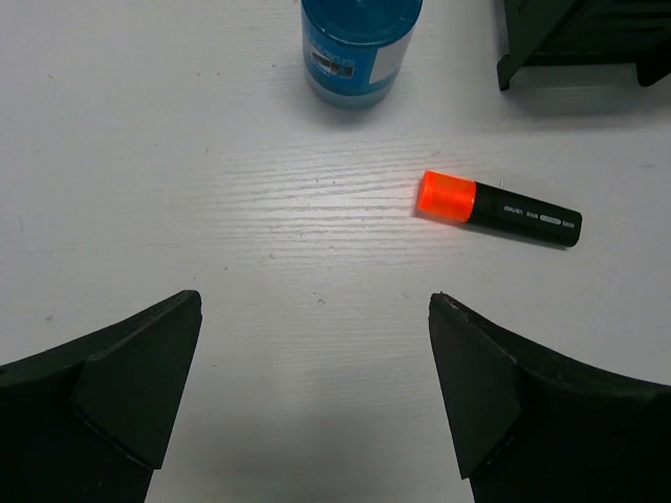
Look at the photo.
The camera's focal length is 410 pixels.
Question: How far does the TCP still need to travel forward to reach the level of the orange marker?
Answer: 4.0 in

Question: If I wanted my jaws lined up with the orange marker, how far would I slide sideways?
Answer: 4.4 in right

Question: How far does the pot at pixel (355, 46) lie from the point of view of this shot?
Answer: 8.2 in

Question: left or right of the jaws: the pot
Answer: Right

